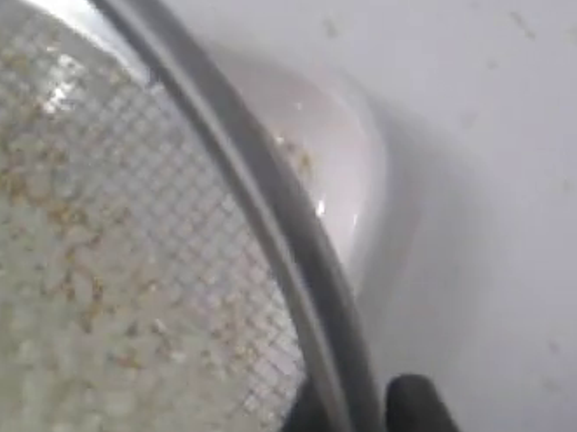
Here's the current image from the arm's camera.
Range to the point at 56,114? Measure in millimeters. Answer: Roughly 132 mm.
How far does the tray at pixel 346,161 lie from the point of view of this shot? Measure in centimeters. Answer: Roughly 19.6 cm.
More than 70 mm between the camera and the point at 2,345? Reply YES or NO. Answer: YES.
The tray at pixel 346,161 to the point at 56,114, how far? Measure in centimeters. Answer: Roughly 8.0 cm.
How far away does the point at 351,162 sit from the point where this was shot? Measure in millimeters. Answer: Roughly 196 mm.
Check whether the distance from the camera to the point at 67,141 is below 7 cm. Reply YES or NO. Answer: NO.
